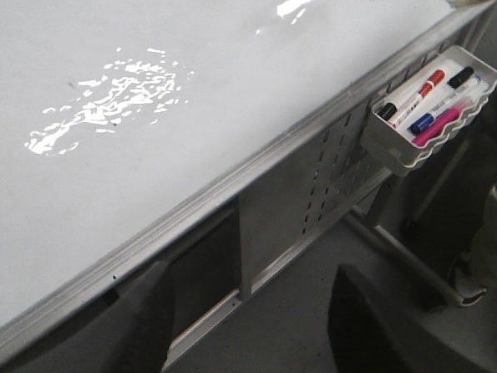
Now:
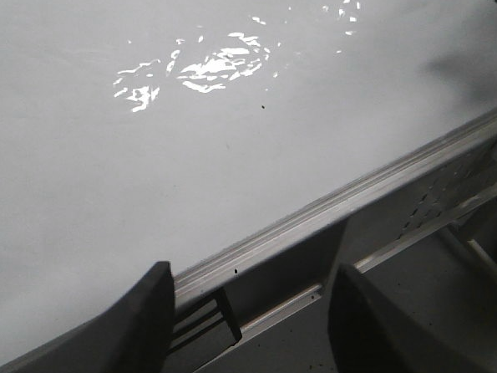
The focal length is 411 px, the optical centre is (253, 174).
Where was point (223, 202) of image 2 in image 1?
[91, 215]
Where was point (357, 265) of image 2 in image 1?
[269, 266]
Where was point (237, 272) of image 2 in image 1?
[116, 278]
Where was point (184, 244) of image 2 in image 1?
[57, 260]
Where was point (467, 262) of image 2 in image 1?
[378, 247]
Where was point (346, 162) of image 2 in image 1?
[205, 163]
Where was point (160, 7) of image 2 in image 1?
out of view
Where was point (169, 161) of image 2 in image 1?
[27, 184]
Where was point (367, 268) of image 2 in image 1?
[281, 265]
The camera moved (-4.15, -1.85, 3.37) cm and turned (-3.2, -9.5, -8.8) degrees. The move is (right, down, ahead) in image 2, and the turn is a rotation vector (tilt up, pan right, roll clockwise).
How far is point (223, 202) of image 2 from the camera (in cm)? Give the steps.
Match in image 1: (91, 215)
Lens distortion: small
With the camera's turn undone = (91, 215) rotated by (3.2, 9.5, 8.8) degrees = (163, 172)
Disparity in x = 163 - 223 = -60 px
Pixels from centre = 163 - 253 = -90 px
Depth = (focal length * move right - pixels from centre * move ahead) / disparity = (411 * (-4.15) - (-90) * 3.37) / (-60) = (-1705.65 - (-303.3)) / (-60) = -1402.35 / (-60) = 23.4 cm
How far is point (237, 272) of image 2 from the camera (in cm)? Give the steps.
Match in image 1: (116, 278)
Lens distortion: small
With the camera's turn undone = (116, 278) rotated by (3.2, 9.5, 8.8) degrees = (178, 234)
Disparity in x = 178 - 237 = -59 px
Pixels from centre = 178 - 253 = -75 px
Depth = (focal length * move right - pixels from centre * move ahead) / disparity = (411 * (-4.15) - (-75) * 3.37) / (-59) = (-1705.65 - (-252.75)) / (-59) = -1452.9 / (-59) = 24.6 cm
